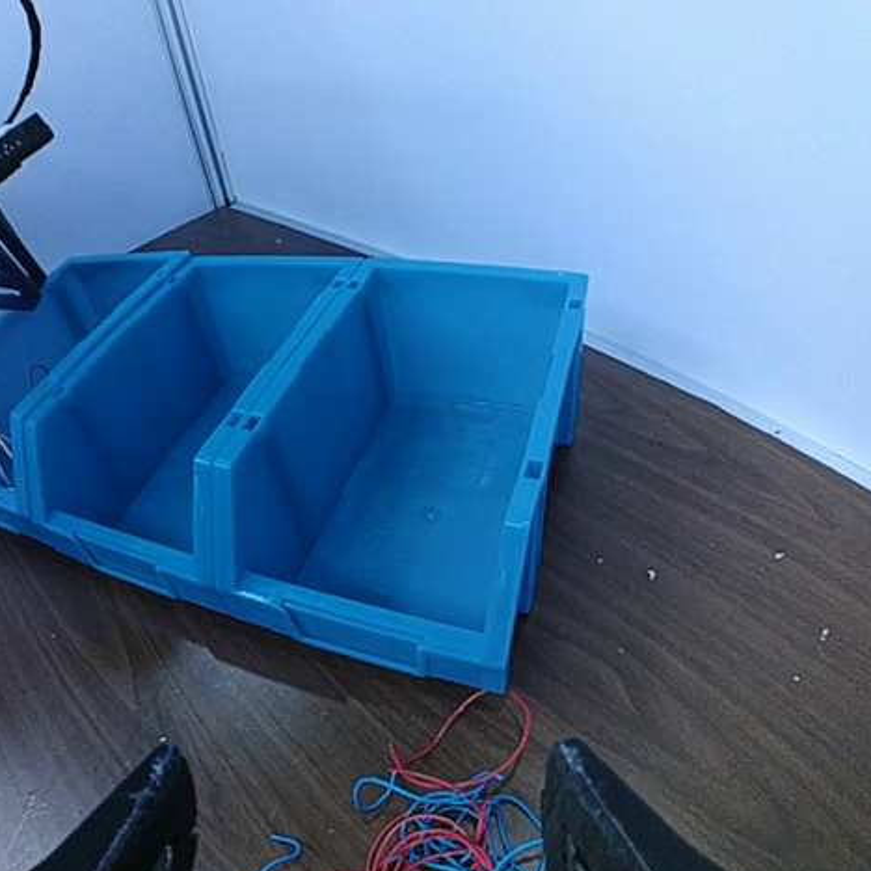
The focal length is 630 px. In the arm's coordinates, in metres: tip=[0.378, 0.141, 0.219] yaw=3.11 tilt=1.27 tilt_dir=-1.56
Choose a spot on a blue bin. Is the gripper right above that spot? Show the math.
Blue bin: at (380, 494)
Where the gripper would land: below the image
Error right in the image ≈ -0.017 m
Error up in the image ≈ 0.256 m
Image right, in the arm's axes = (cos(yaw), sin(yaw)) = (cos(3.11), sin(3.11)) = (-1.000, 0.032)
Image up, in the arm's axes = (-sin(yaw), cos(yaw)) = (-0.032, -1.000)
Move = error right × image right + error up × image up = -0.017 × (-1.000, 0.032) + 0.256 × (-0.032, -1.000) = (0.009, -0.257) m
Goal = tip + move = (0.378, 0.141) + (0.009, -0.257) = (0.387, -0.116) m
Length of the move = √(0.009² + (-0.257)²) = 0.257 m
Lined up (within 0.02 m)? 0.257 ≥ 0.02, so no
